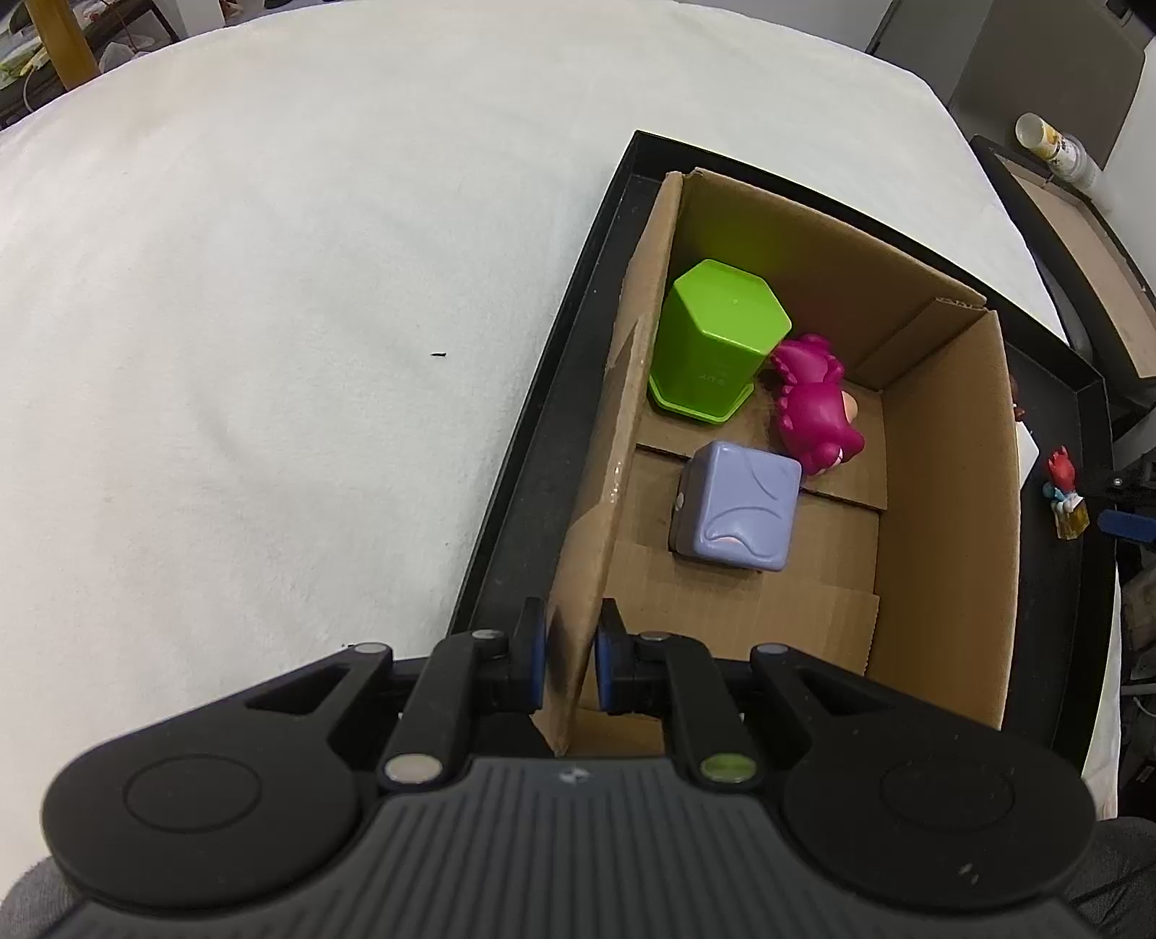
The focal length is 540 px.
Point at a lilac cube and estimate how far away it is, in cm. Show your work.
Position in the image: (738, 506)
Edges: (724, 565), (746, 448)
Apparent size = √((746 - 724)² + (565 - 448)²) = 119 px
Actual size ≈ 4.3 cm
Depth = focal length · actual size / apparent size = 540 · 4.3 / 119 = 19.5 cm
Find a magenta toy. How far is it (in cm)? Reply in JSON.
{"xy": [817, 405], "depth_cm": 21.2}
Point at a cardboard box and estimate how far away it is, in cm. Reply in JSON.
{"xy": [940, 463], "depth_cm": 20.0}
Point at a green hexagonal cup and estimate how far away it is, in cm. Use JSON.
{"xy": [716, 340], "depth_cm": 19.3}
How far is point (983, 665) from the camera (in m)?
0.144
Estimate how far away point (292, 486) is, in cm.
22.1
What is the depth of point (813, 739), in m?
0.064
